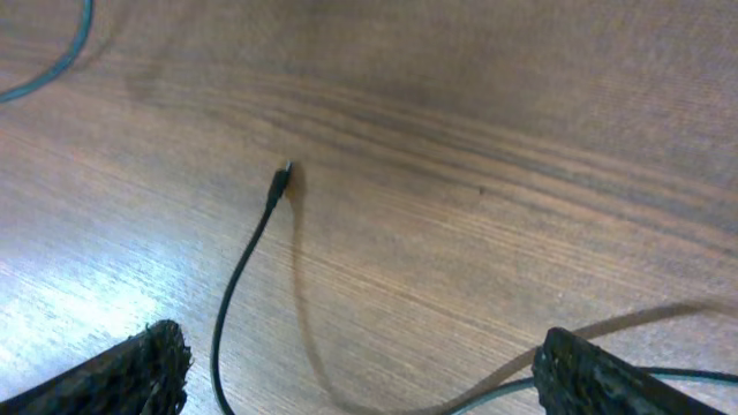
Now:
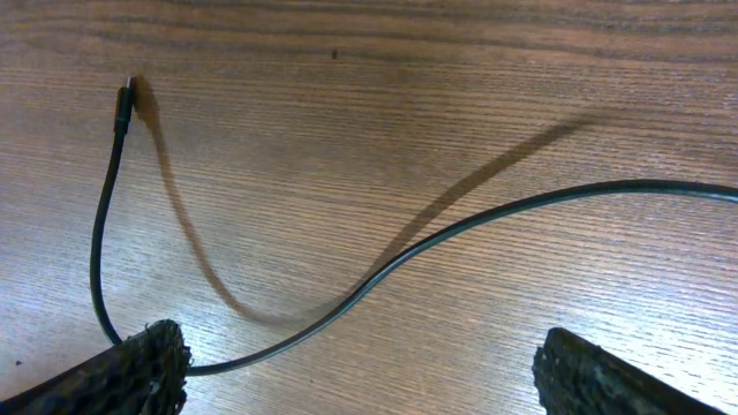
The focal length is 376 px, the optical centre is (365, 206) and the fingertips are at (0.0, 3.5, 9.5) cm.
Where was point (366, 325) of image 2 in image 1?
out of view
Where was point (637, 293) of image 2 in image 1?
out of view
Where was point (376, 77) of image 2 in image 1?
[517, 220]
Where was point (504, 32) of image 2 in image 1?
[641, 213]
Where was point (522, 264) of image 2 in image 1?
out of view
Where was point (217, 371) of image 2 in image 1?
out of view
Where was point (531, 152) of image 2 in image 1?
[652, 321]
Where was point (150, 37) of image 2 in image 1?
[317, 135]
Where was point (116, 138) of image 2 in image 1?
[266, 211]
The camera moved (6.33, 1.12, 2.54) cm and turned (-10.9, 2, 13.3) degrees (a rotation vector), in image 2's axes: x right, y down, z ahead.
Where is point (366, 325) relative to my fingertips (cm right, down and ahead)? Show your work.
Match in image 1: out of view, so can't triangulate
Estimated depth: about 18.7 cm
Right of the camera = (x - centre x) * depth / focal length = (366 - 365) * 18.7 / 376 = 0.0 cm
Down from the camera = (y - centre y) * depth / focal length = (325 - 206) * 18.7 / 376 = 5.9 cm
Offset = (right, down, depth) - fingertips = (0.0, 5.9, 18.7) - (0.0, 3.5, 9.5) = (0.0, 2.4, 9.2) cm
If I closed now, would that point be between the fingertips? no
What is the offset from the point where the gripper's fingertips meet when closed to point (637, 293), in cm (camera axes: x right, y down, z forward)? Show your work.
Match in image 1: out of view, so can't triangulate
Estimated depth: about 15.1 cm
Right of the camera: about 11.1 cm
Down from the camera: about 3.5 cm
Offset = (right, down, depth) - fingertips = (11.1, 3.5, 15.1) - (0.0, 3.5, 9.5) = (11.1, 0.0, 5.6) cm
If I closed now, would that point be between the fingertips? no
